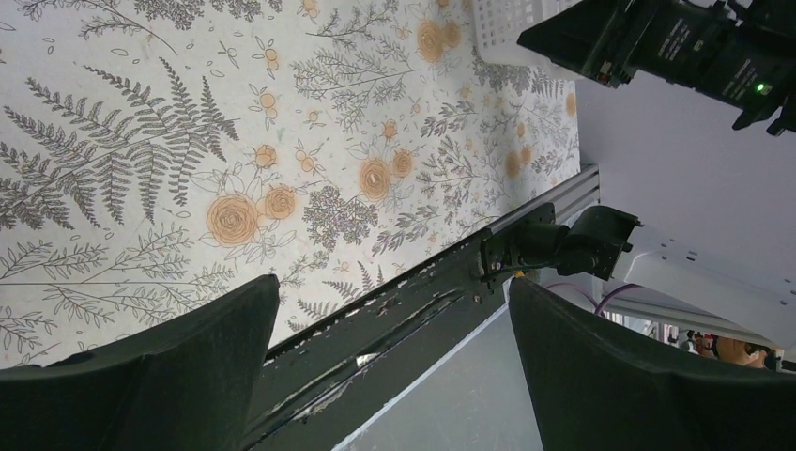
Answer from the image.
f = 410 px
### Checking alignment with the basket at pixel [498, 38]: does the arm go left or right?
Pretty sure it's right.

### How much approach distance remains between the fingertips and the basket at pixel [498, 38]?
40.8 cm or so.

